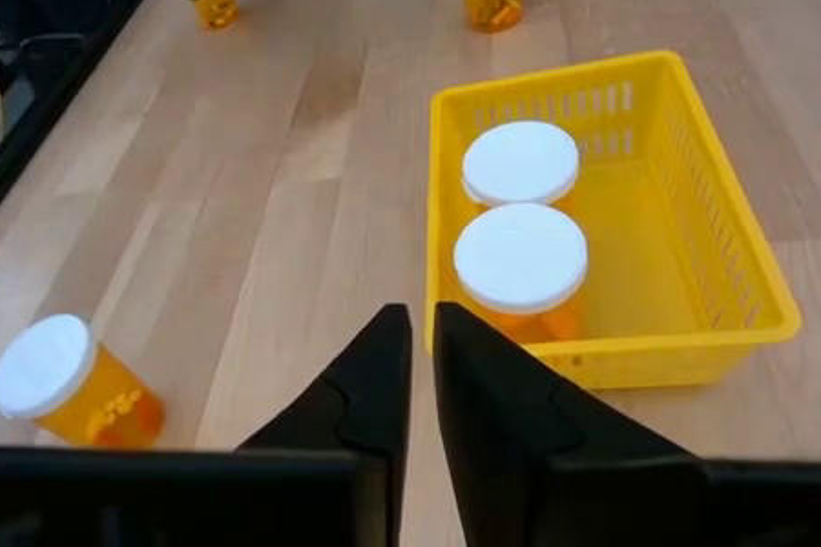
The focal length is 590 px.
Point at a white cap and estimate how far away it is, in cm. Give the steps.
Position in the image: (520, 248)
Opposite edges: (455, 259), (586, 259)
Size in pixels = 586 - 455 = 131 px
Real size ≈ 4.4 cm
Distance from the camera = focal length · real size / size in pixels = 590 · 4.4 / 131 = 19.8 cm
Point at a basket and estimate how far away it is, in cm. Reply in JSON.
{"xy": [688, 301], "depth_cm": 24.3}
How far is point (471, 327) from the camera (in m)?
0.092
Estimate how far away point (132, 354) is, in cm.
31.0
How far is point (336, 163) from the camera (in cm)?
36.6
